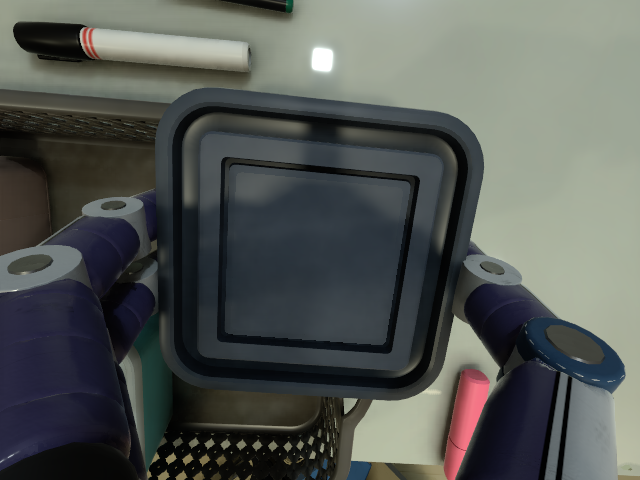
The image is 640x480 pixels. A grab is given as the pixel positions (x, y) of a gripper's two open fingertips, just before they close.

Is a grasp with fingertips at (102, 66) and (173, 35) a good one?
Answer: No

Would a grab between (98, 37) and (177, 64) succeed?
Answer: No

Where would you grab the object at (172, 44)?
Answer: [[141, 17], [145, 84]]

